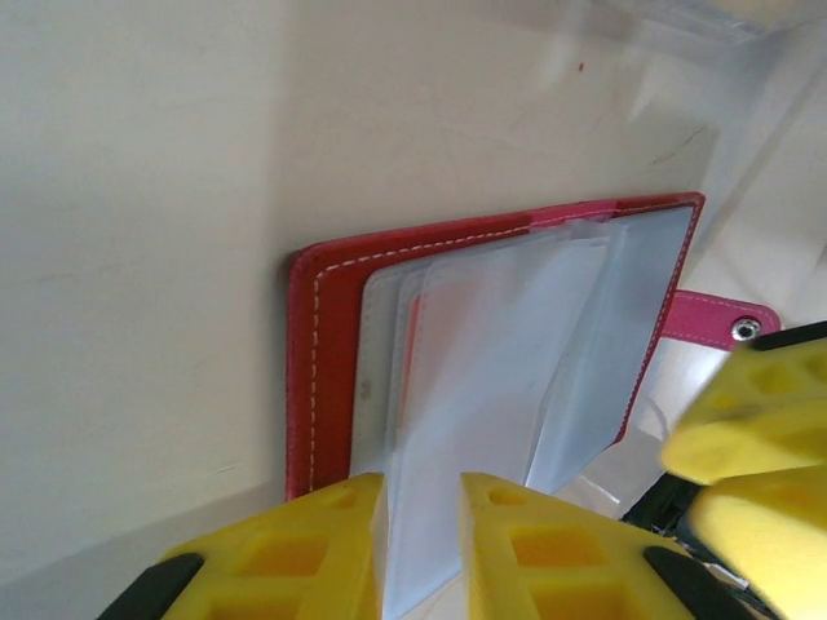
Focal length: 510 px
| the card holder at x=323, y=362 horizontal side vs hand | Left. |
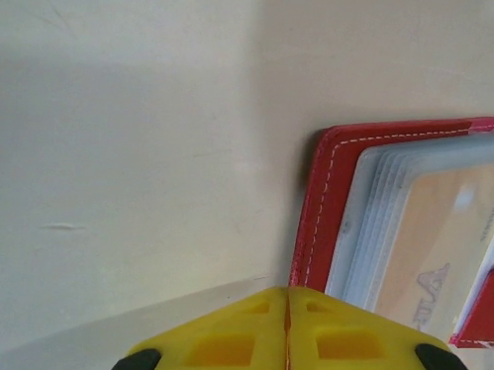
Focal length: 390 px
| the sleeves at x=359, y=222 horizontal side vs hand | Right. |
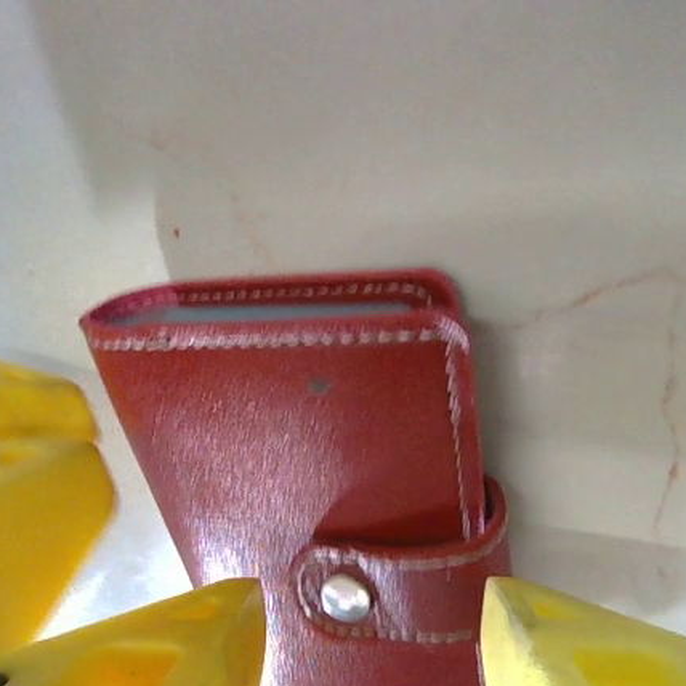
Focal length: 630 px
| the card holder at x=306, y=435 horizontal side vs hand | Left. |
